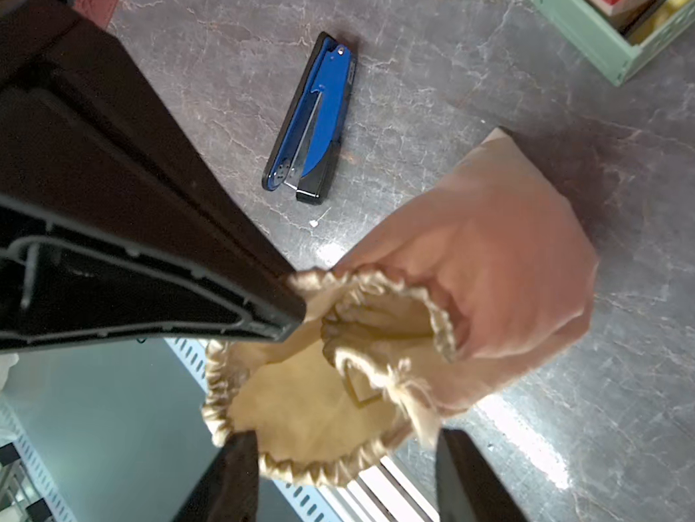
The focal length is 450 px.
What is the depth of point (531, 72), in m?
0.374
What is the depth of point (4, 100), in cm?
7.7
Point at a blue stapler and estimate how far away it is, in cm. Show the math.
Position in the image: (306, 148)
Endpoints: (289, 108), (342, 128)
Span in pixels = sqrt((342 - 289)^2 + (128 - 108)^2) = 57 px
Actual span: about 5.5 cm
Distance = focal length * actual span / span in pixels = 450 * 5.5 / 57 = 43.4 cm
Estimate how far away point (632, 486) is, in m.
0.351
